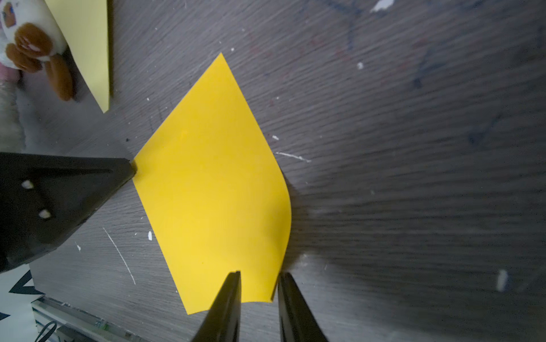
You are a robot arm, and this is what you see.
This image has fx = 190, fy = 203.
**Question:** What distance is the teddy bear from the robot's fingertips? Measure in centimetres.
**Answer:** 29.4 centimeters.

**Question:** Before grasping the yellow paper located at (209, 179), what lateral and vertical alignment move is needed? Measure in centimetres.
**Answer:** 4.0 centimeters to the left and 2.1 centimeters up.

**Question:** Along the tool's pointing axis, how far past the tip is the yellow paper located at (209, 179)? Measure in centimetres.
**Answer:** Roughly 5.9 centimeters ahead of the tips.

